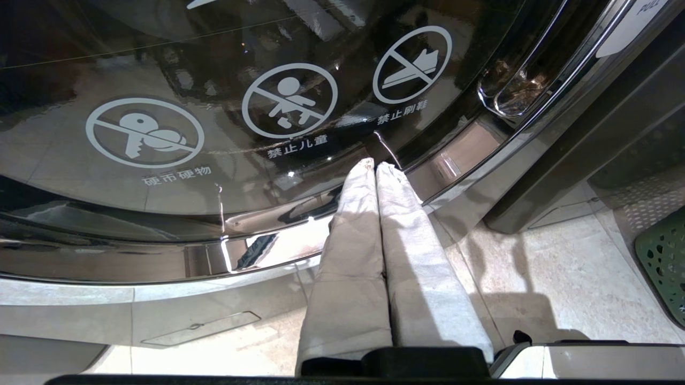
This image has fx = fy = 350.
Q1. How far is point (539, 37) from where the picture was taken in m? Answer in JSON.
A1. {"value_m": 0.243}

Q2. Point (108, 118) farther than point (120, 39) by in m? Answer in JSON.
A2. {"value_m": 0.028}

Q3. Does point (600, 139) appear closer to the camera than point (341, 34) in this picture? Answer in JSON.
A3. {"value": false}

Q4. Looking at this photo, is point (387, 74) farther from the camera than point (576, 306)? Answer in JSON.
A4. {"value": false}

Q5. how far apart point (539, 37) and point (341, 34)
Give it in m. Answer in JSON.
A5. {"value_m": 0.163}

